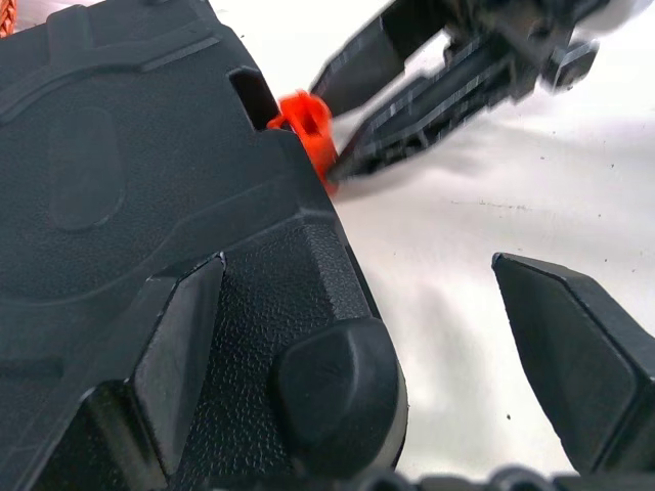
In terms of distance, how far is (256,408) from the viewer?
0.09 meters

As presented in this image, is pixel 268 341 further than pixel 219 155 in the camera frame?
No

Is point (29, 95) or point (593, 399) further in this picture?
point (29, 95)

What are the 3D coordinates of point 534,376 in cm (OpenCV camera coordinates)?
(4.5, 2.8, 8.6)

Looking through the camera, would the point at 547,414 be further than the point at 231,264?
No

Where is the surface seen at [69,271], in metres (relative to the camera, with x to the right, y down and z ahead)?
(-0.076, 0.006, 0.115)

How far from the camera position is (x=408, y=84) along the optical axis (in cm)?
14.1

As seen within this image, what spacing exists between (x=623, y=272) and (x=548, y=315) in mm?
105

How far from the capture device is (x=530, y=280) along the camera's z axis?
8.7 cm

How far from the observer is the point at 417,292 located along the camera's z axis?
0.532 ft

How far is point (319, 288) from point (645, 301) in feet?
0.44

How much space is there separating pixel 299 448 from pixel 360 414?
0.01m

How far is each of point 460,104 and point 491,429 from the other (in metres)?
0.11

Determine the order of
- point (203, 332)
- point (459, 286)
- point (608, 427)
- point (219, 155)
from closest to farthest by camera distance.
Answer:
point (608, 427), point (203, 332), point (219, 155), point (459, 286)

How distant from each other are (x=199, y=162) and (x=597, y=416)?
12.0 cm

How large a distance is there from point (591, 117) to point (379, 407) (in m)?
0.20

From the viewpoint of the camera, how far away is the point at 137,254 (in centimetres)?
11.5

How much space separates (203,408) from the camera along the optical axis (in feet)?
0.29

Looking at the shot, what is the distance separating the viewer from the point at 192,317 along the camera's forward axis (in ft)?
0.26

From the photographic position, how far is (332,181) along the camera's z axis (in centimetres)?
17.0

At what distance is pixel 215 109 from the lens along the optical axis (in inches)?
5.49

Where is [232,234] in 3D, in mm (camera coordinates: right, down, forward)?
(-27, -4, 111)

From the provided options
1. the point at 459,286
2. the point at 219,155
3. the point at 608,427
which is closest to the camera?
the point at 608,427
